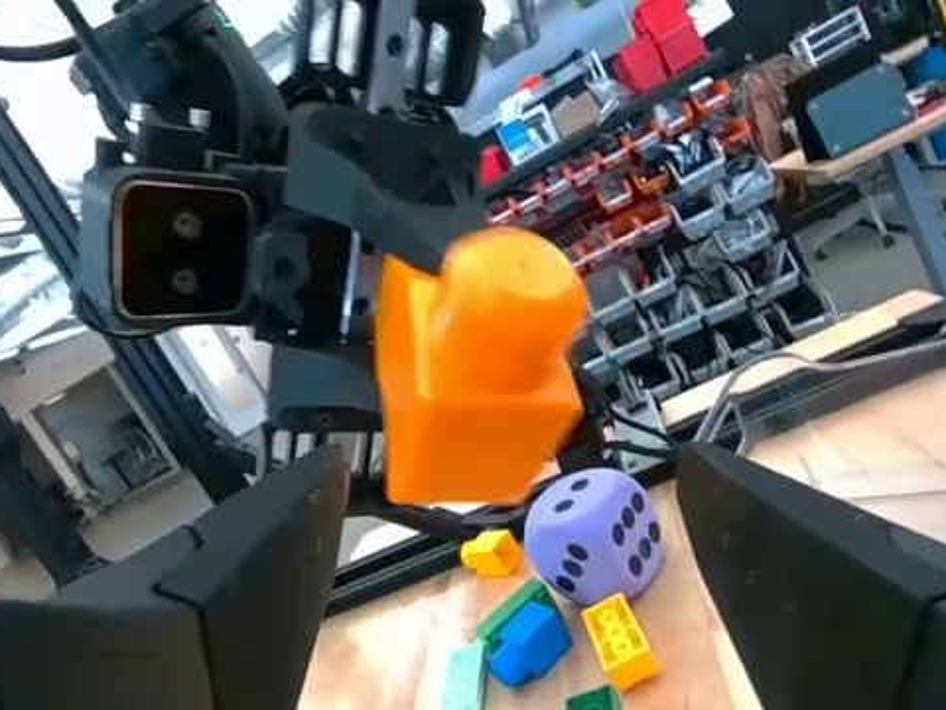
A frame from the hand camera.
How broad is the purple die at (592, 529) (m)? 0.104 m
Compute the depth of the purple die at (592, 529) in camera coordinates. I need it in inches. 18.4 in
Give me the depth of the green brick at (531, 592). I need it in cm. 50.0 cm
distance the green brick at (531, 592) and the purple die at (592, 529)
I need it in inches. 3.1 in
